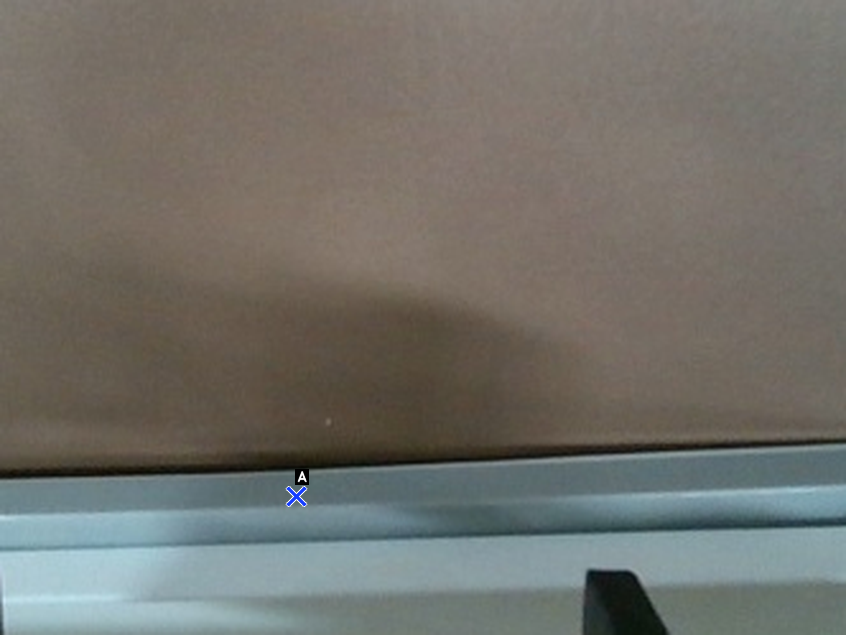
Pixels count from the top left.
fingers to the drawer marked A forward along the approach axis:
0.9 inches.
